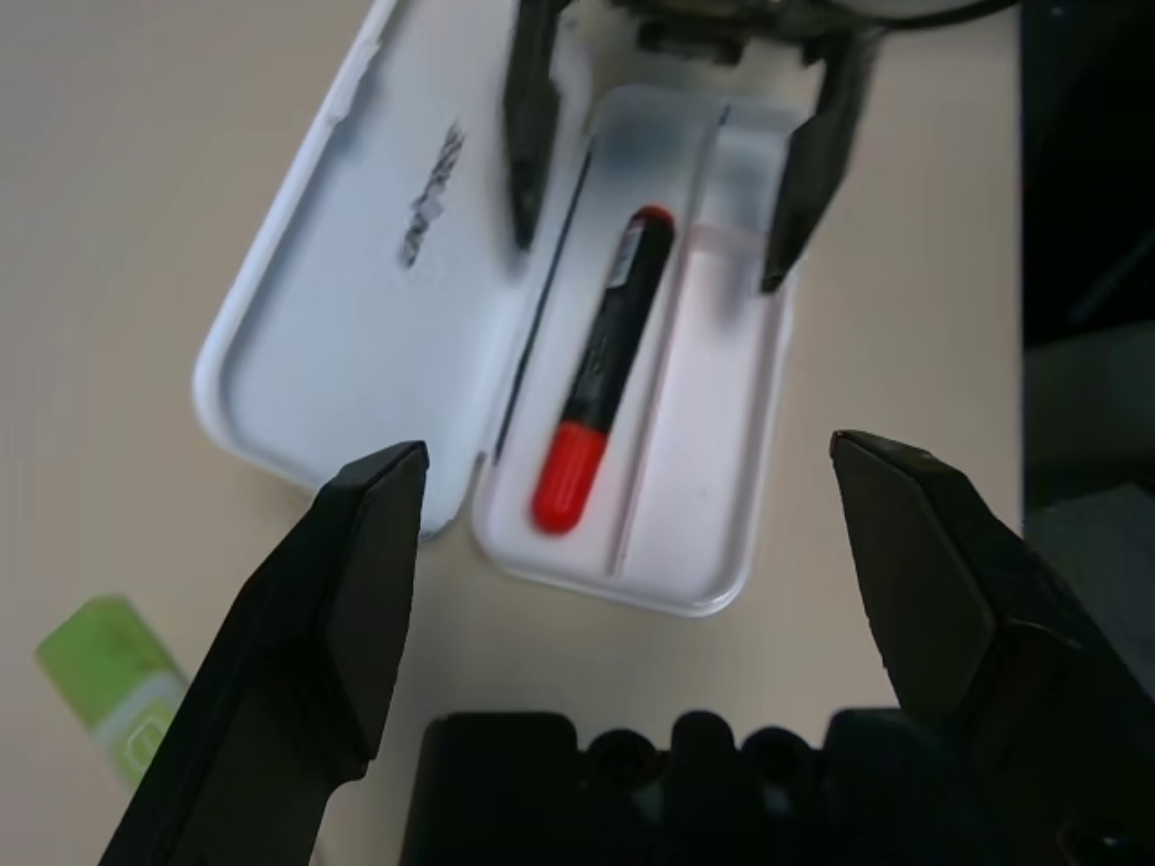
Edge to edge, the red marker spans 1.6 centimeters.
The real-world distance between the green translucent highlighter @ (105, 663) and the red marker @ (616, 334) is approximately 18.9 centimeters.
